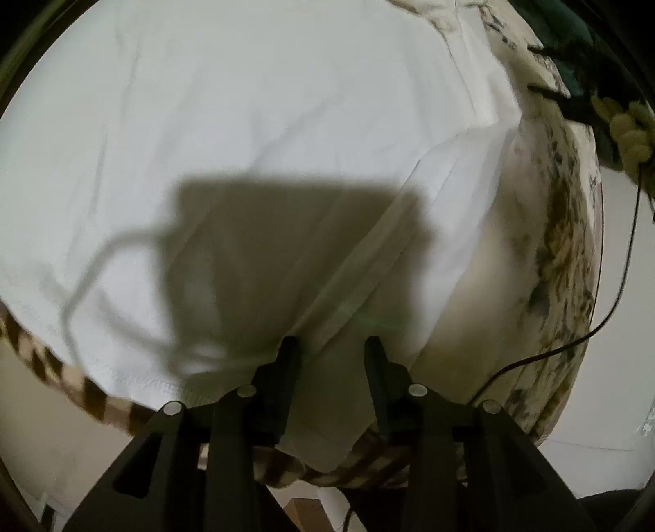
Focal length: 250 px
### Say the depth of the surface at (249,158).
Somewhere near 8.9 centimeters.

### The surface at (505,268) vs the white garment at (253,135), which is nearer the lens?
The closer one is the white garment at (253,135).

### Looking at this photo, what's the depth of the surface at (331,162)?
It's 10.5 centimeters away.

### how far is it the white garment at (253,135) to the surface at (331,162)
roughly 3.7 centimeters

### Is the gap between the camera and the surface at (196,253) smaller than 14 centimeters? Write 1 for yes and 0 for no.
1

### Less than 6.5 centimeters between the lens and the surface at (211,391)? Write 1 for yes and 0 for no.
0

